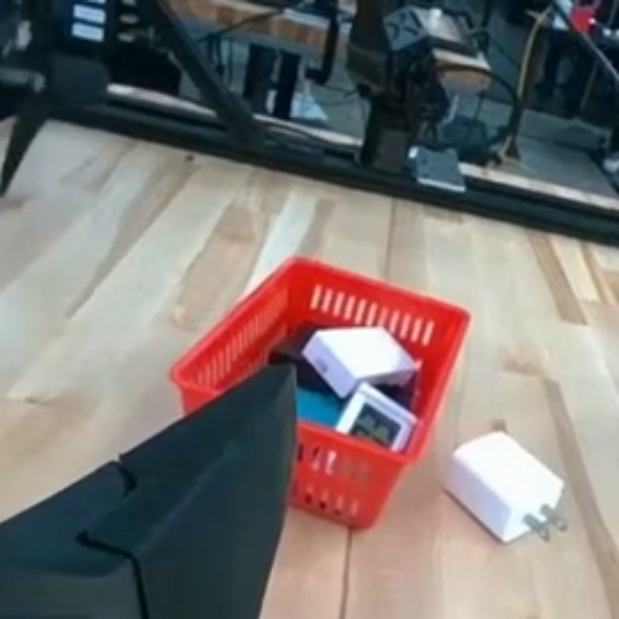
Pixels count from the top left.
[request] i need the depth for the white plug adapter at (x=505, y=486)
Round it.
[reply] 0.35 m
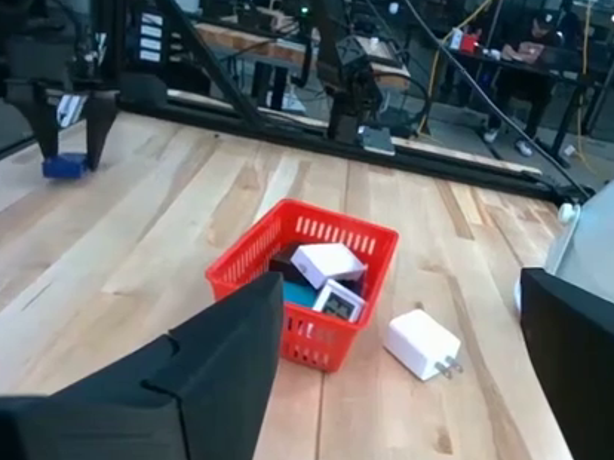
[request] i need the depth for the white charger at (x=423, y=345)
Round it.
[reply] 0.35 m
